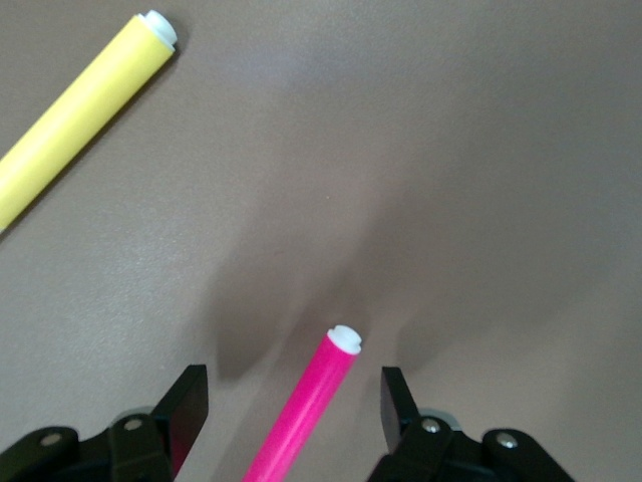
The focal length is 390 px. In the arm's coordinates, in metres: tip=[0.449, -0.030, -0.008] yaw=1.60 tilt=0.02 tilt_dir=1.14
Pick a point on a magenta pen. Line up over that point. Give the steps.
Magenta pen: at (335, 355)
Where the gripper would land: (297, 384)
Gap right in the image ≈ 0.015 m
Gap up in the image ≈ 0.017 m
Image right, in the arm's axes = (cos(yaw), sin(yaw)) = (cos(1.60), sin(1.60)) = (-0.029, 1.000)
Image up, in the arm's axes = (-sin(yaw), cos(yaw)) = (-1.000, -0.029)
Move = gap right * image right + gap up * image up = 0.015 * (-0.029, 1.000) + 0.017 * (-1.000, -0.029) = (-0.017, 0.015) m
Target = tip + move = (0.449, -0.030) + (-0.017, 0.015) = (0.432, -0.015) m
Length of the move = sqrt((-0.017)^2 + 0.015^2) = 0.023 m
Lined up before moving (within 0.02 m)? 0.023 >= 0.02, so no
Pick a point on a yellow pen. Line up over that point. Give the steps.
Yellow pen: at (141, 47)
Where the gripper would land: (297, 384)
Gap right in the image ≈ -0.049 m
Gap up in the image ≈ 0.129 m
Image right, in the arm's axes = (cos(yaw), sin(yaw)) = (cos(1.60), sin(1.60)) = (-0.029, 1.000)
Image up, in the arm's axes = (-sin(yaw), cos(yaw)) = (-1.000, -0.029)
Move = gap right * image right + gap up * image up = -0.049 * (-0.029, 1.000) + 0.129 * (-1.000, -0.029) = (-0.128, -0.053) m
Target = tip + move = (0.449, -0.030) + (-0.128, -0.053) = (0.321, -0.083) m
Length of the move = sqrt((-0.128)^2 + (-0.053)^2) = 0.139 m
Lined up before moving (within 0.02 m)? 0.139 >= 0.02, so no
